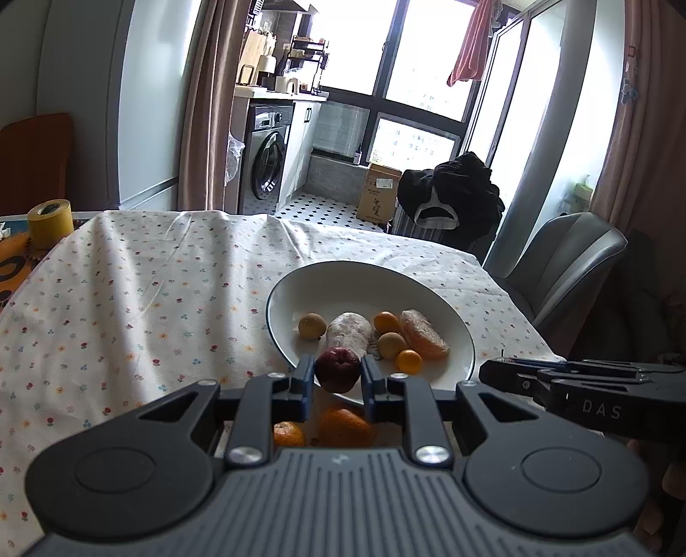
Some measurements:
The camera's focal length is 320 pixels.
Checking: how far is the spot at <538, 76> from the spot at <195, 52> (centimeters)? Format: JSON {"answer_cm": 166.4}
Checking: how far is the spot at <355, 104> from the spot at <447, 172> (centimeters)? Format: JSON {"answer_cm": 176.6}
Checking: how far is the spot at <261, 328> from the spot at <196, 285> (centimeters)? Format: JSON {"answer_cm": 10.1}
Seen from the camera, which is farther off, the spot at <538, 76> or the spot at <195, 52>? Format: JSON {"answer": "spot at <538, 76>"}
Give the depth of the spot at <261, 328> relative to the camera. Measure in centimeters. Format: JSON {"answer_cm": 31.3}
